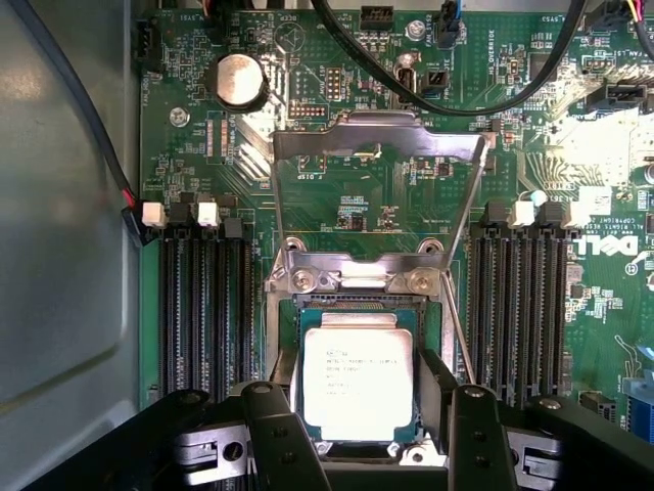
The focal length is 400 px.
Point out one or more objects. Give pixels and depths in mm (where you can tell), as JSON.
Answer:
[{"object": "socket", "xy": [280, 337], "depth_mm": 164}, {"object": "cpu", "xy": [358, 373]}, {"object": "load plate", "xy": [377, 138], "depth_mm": 109}]

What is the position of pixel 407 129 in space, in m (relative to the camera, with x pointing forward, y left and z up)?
(0.106, -0.021, 0.032)

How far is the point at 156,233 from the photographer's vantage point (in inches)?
6.08

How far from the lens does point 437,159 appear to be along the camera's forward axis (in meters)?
0.161

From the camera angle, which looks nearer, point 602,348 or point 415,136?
point 415,136

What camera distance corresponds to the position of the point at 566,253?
16.0cm

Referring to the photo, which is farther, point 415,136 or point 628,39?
point 628,39

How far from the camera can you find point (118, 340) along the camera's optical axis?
152mm

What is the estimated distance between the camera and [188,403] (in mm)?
99

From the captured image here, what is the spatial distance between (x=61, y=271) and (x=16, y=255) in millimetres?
18

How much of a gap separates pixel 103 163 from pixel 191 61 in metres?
0.055

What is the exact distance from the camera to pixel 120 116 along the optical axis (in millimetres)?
151

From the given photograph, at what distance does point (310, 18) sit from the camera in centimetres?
16.1

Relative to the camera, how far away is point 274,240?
0.536 ft

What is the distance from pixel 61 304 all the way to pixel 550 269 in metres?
0.174

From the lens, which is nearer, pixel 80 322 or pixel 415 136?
pixel 415 136

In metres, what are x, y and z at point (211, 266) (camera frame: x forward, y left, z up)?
(0.160, 0.046, -0.007)

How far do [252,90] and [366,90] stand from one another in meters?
0.045
